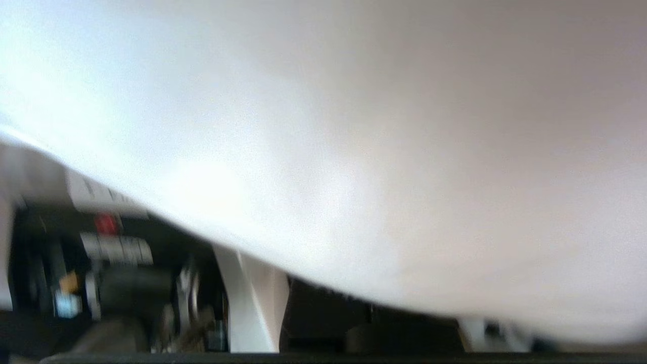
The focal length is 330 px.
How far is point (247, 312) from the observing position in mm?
475

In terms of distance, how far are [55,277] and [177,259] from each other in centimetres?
24.0

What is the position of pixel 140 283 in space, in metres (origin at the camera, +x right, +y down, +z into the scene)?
(-0.304, 0.166, 0.536)

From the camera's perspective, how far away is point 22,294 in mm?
517

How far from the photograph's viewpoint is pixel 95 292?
0.545 meters

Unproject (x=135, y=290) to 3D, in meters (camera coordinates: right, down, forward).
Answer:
(-0.314, 0.179, 0.539)

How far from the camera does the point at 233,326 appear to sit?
1.585 feet

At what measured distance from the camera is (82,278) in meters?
0.542

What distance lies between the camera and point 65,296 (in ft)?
1.800

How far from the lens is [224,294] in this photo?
0.477 metres

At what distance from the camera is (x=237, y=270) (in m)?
0.460
